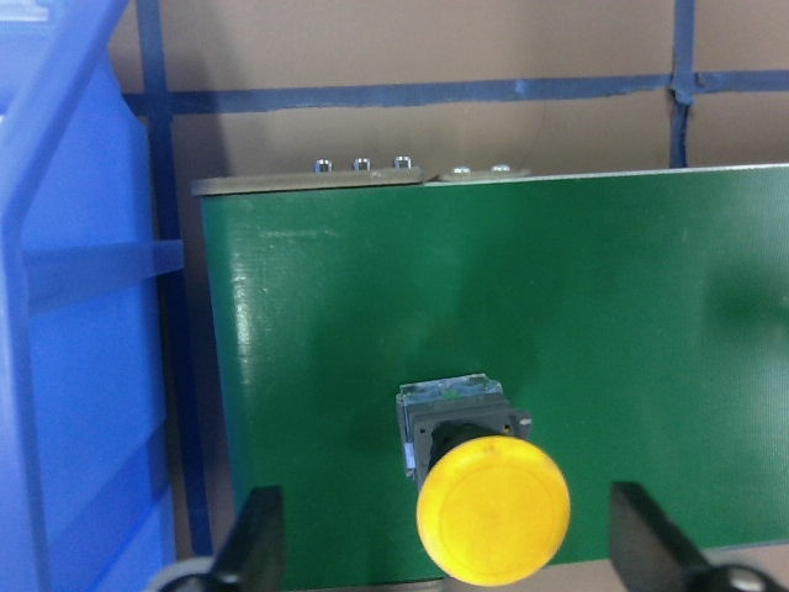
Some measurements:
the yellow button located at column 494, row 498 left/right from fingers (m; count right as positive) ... +0.013
